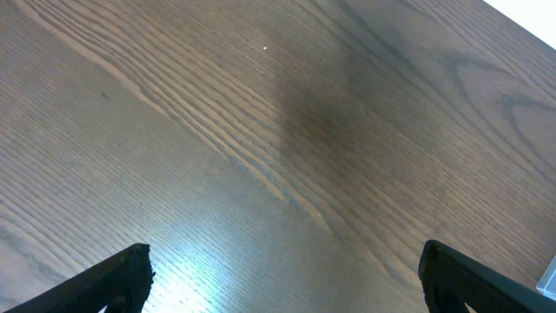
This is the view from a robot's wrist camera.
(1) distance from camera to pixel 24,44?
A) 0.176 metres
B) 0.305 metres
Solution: B)
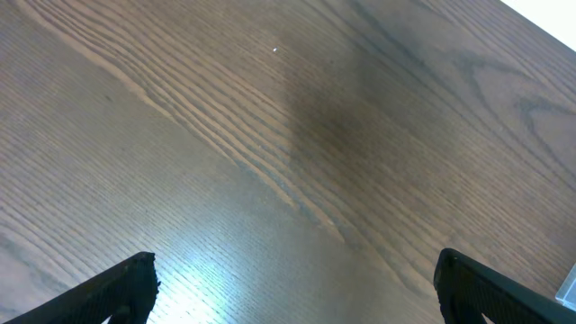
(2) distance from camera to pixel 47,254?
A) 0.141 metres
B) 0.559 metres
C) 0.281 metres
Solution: C)
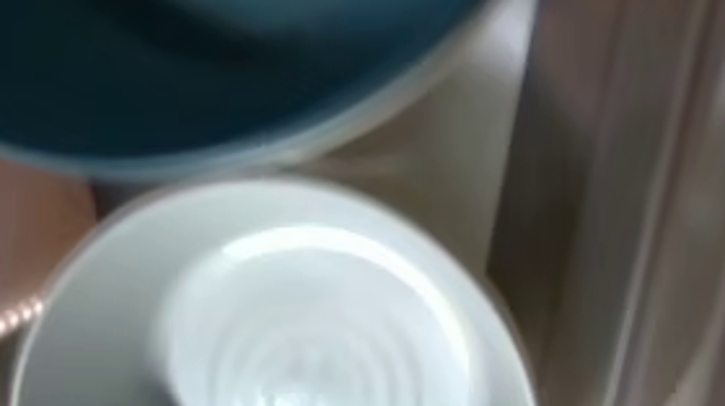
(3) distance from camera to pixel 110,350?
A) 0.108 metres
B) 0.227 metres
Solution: B)
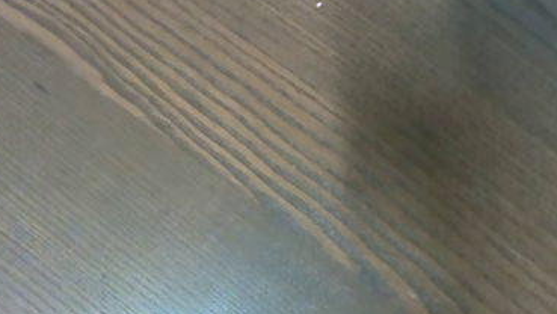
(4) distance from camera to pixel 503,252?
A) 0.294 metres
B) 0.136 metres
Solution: A)
